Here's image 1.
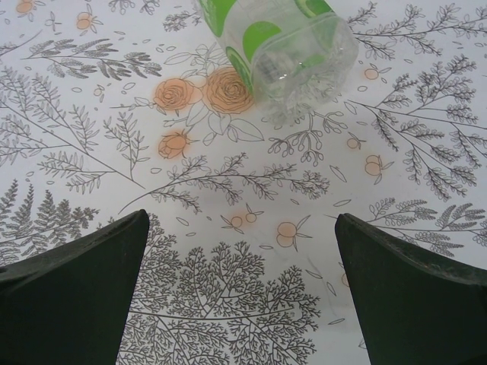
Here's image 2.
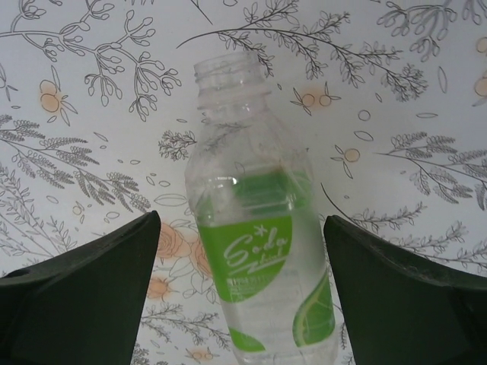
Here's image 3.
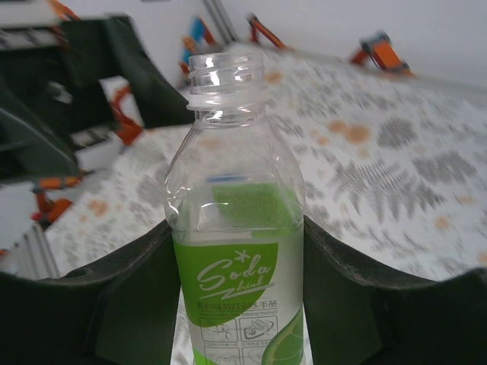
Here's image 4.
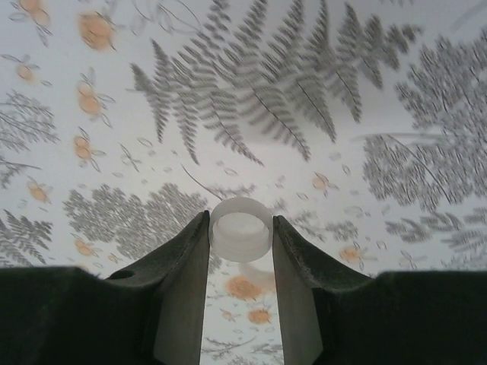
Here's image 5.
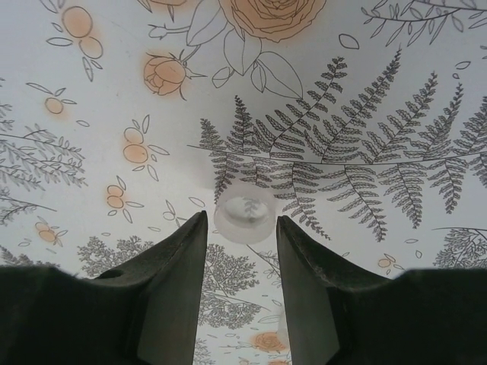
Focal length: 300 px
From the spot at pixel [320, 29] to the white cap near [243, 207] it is 9.4 centimeters.
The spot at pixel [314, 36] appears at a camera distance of 11.7 centimeters.
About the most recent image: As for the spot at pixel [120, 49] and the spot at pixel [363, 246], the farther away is the spot at pixel [363, 246].
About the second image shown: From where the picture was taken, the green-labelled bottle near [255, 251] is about 12.7 centimeters away.
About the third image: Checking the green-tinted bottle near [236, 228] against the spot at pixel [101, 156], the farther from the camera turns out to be the spot at pixel [101, 156].
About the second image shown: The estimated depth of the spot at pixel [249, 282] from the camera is 13.2 centimeters.
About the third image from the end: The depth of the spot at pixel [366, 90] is 54.7 centimeters.
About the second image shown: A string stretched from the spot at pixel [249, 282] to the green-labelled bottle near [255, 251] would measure 1.6 centimeters.
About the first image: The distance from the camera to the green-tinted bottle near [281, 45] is 14.9 centimeters.
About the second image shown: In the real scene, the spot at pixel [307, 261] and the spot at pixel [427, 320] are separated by 6.5 centimeters, point to point.
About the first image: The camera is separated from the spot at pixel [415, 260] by 8.7 centimeters.
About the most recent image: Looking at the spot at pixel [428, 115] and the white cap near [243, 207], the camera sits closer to the spot at pixel [428, 115].
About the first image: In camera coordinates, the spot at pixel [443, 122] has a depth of 19.1 centimeters.
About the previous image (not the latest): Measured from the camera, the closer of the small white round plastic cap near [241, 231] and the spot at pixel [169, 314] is the spot at pixel [169, 314].
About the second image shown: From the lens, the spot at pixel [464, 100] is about 15.7 centimeters away.
